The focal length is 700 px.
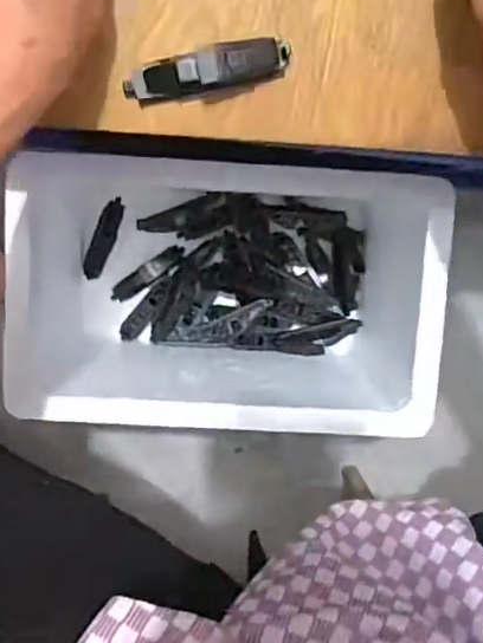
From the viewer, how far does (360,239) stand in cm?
65.4

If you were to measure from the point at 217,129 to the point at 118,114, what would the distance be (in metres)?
0.051

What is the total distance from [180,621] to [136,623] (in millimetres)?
21

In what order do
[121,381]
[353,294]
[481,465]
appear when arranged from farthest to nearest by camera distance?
[481,465] → [353,294] → [121,381]

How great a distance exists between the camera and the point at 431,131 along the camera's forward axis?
365mm

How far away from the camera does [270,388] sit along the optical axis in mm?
559

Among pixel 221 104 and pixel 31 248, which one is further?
pixel 31 248

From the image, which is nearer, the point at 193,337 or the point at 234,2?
the point at 234,2

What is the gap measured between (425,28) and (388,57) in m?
0.023

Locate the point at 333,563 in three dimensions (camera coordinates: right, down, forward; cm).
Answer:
(5.0, 13.2, 39.2)

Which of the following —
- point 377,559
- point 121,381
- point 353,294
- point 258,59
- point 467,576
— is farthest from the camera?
point 353,294

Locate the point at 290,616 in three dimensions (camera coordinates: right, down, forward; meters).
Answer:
(0.024, 0.143, 0.347)

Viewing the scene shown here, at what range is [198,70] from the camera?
0.333 meters

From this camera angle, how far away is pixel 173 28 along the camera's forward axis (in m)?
0.346

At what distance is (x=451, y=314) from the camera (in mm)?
715

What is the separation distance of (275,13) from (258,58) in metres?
0.029

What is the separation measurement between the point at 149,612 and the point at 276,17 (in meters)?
0.300

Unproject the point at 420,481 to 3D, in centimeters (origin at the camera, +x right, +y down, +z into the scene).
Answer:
(18.6, 16.5, 74.1)

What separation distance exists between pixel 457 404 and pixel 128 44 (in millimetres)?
521

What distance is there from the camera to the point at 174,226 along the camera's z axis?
2.154 feet

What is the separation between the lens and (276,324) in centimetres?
66.3

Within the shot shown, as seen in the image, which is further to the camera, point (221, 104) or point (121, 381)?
point (121, 381)

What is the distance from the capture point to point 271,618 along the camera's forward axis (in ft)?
1.131
